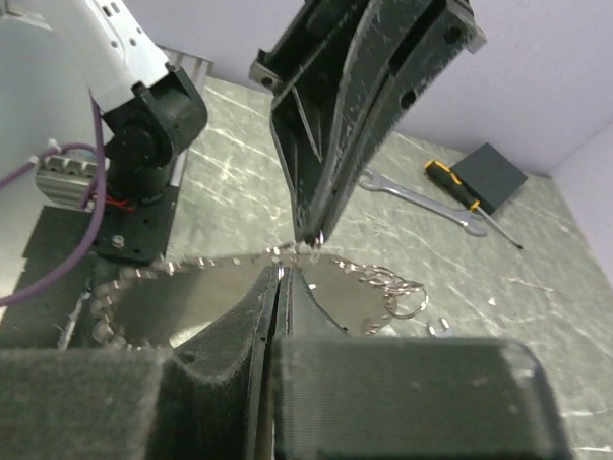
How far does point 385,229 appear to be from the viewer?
61.6cm

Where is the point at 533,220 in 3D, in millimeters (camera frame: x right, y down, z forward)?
(394, -17, 768)

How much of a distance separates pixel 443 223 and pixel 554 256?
0.698 feet

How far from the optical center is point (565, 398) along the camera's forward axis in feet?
1.806

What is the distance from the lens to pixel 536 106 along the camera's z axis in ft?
2.563

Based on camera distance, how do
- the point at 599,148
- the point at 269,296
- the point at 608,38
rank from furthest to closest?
the point at 599,148 > the point at 608,38 > the point at 269,296

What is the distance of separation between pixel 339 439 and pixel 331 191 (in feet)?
0.573

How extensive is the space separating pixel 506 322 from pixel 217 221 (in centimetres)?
40.3

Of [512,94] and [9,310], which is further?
[512,94]

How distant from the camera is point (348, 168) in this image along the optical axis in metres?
0.202

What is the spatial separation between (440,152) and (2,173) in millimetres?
662

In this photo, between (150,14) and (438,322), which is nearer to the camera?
(438,322)

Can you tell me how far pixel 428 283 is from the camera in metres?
0.583

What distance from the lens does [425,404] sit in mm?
31

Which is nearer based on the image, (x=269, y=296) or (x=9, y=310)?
(x=269, y=296)

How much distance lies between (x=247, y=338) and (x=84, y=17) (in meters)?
0.367

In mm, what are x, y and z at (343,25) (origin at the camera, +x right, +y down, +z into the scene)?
(17, -93, 199)

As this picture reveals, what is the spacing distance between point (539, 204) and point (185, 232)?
64.6 centimetres

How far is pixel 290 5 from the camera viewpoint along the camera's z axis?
0.633 metres

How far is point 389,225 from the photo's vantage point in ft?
2.053

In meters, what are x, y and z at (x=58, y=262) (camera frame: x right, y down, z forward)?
(-0.236, 0.030, 0.415)

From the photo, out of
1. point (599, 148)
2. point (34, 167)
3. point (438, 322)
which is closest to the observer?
point (34, 167)

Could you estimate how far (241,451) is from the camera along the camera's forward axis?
0.199 ft
